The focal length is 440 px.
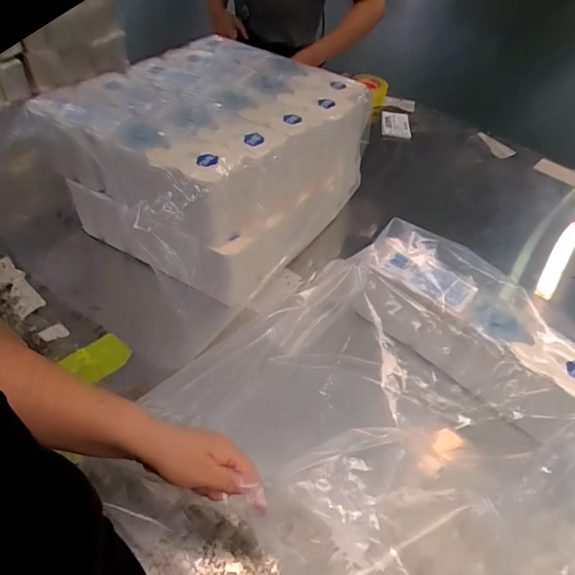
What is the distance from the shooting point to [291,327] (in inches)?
27.88

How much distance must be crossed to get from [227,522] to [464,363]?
41.5 cm

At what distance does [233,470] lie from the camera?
43.3cm

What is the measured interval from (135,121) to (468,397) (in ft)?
2.18

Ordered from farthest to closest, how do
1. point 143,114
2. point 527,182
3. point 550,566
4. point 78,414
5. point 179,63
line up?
point 527,182
point 179,63
point 143,114
point 550,566
point 78,414

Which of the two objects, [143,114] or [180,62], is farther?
[180,62]

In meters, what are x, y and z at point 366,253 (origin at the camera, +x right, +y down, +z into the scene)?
(0.130, -0.055, 0.730)

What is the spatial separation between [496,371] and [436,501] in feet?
0.67

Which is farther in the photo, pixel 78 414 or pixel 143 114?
pixel 143 114

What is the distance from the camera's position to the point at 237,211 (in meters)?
0.67

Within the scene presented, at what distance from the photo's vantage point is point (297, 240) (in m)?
0.90

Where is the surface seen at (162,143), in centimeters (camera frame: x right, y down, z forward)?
(-18.6, -21.5, 65.9)

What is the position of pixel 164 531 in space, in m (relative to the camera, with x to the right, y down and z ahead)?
(-0.154, 0.307, 0.555)

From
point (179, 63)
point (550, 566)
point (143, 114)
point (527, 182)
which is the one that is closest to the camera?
point (550, 566)

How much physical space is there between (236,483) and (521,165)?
116.0cm

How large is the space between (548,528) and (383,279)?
40.5 centimetres

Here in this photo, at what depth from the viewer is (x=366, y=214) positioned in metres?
0.99

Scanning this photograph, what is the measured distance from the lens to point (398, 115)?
131.5 centimetres

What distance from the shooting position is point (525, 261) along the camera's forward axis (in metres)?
1.01

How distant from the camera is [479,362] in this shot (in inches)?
26.23

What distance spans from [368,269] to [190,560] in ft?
1.54

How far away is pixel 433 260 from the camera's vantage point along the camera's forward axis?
2.431ft
